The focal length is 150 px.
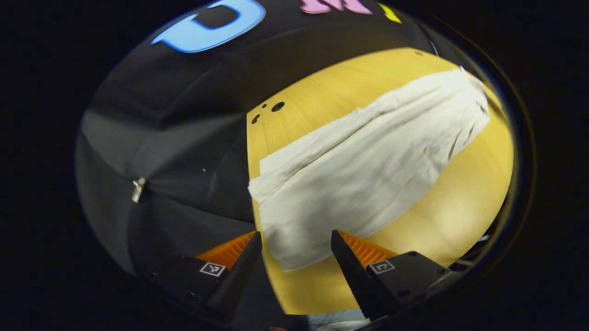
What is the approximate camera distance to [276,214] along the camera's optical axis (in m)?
0.23

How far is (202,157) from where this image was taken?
0.50 m

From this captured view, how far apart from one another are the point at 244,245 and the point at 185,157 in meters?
0.53

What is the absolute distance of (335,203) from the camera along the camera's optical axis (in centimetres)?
19.5

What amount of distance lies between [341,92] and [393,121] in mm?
198

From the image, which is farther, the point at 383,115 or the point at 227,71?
the point at 227,71

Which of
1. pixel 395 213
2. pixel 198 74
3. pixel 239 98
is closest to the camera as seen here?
pixel 395 213

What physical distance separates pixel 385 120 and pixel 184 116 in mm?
638

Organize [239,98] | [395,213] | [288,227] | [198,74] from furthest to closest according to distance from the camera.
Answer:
1. [239,98]
2. [198,74]
3. [288,227]
4. [395,213]

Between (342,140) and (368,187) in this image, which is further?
(342,140)

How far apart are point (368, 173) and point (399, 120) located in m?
0.13

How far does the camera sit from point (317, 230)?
0.616 feet

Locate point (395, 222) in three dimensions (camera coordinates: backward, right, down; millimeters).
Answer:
(-142, 128, 78)

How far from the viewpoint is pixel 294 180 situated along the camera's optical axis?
0.814 ft

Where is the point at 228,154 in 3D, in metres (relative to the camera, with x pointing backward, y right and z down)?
(-0.557, -0.270, -0.064)

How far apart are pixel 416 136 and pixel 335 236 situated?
205 mm

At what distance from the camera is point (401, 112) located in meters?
0.20

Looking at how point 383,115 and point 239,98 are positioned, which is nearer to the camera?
point 383,115

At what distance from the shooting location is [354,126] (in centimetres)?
24.8

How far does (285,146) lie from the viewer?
311 millimetres

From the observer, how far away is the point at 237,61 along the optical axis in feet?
1.10

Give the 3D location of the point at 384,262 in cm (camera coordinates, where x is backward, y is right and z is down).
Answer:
(-6.2, 5.8, 6.8)

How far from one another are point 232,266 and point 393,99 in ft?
1.27
